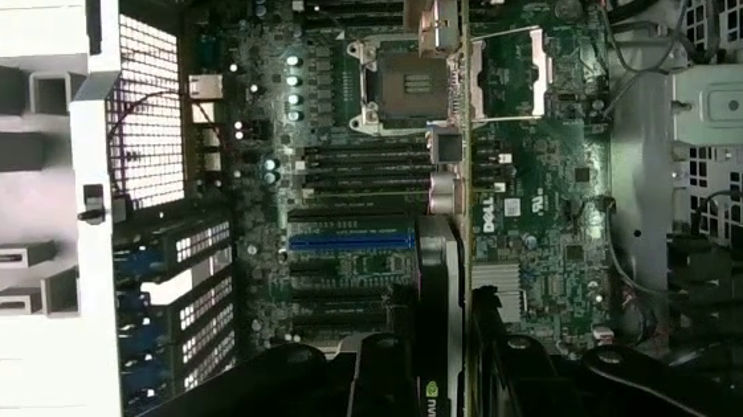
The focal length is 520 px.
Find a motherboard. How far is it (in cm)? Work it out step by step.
Pixel: (322, 109)
Edges: (196, 158), (608, 158)
Span in pixels = 608 - 196 = 412 px
Physical span ~ 30.7 cm
Distance = focal length * physical span / span in pixels = 520 * 30.7 / 412 = 38.7 cm
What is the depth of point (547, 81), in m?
0.337
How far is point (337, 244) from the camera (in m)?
0.392
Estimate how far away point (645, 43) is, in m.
0.402
